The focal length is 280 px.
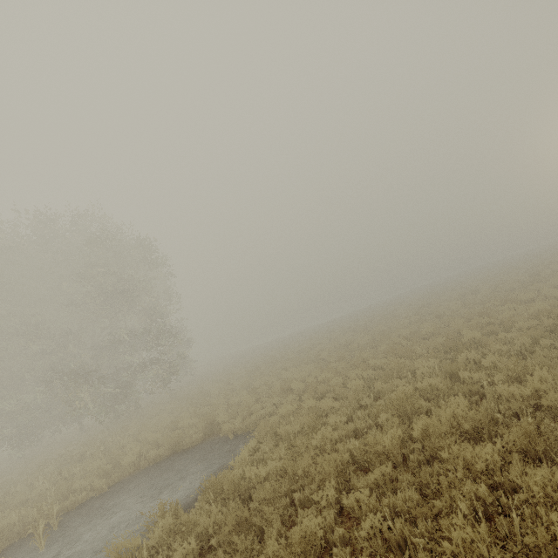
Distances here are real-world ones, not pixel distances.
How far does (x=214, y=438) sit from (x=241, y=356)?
29133 mm

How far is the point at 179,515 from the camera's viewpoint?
578 centimetres

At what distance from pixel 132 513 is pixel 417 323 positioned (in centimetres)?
1644

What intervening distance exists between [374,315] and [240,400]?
19.6 meters

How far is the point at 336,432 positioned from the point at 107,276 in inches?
777

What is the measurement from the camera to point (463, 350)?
27.9ft

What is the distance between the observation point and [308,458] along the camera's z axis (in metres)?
5.88

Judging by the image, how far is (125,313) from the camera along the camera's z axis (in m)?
23.2

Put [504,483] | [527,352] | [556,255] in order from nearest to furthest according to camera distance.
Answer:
[504,483]
[527,352]
[556,255]

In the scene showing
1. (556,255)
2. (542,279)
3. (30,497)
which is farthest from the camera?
(556,255)

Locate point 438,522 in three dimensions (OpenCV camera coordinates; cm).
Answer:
(219, 333, 381)

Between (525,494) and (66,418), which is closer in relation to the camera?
(525,494)

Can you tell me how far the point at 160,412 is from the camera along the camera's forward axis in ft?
61.1

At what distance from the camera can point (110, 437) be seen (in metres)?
15.1

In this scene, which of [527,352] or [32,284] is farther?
[32,284]

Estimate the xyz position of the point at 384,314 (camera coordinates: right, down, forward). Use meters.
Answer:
(10.51, 3.50, 27.67)

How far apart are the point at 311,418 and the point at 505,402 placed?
444 centimetres

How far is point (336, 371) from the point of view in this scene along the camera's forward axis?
13.2 m

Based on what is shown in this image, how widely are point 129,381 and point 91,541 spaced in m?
15.1

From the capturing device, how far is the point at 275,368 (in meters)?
19.3

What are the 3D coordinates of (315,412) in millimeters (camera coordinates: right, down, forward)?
(1052, 3890, 8109)

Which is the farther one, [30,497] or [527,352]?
[30,497]
